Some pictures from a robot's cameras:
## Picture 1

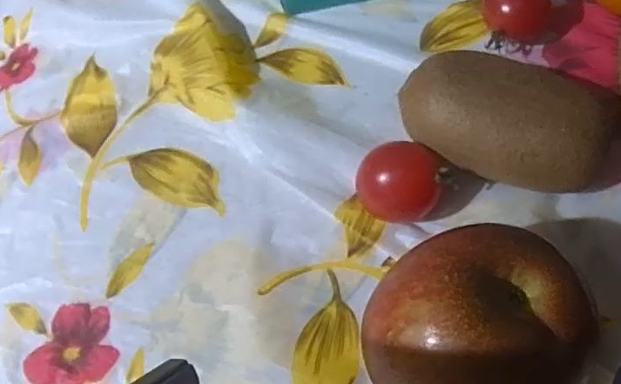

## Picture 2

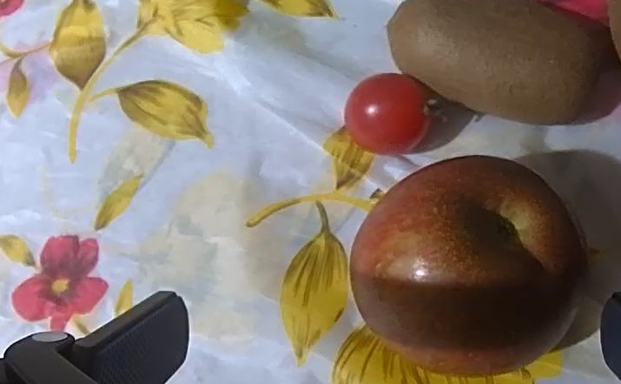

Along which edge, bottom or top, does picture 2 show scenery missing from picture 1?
bottom
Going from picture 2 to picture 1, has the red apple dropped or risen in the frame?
dropped
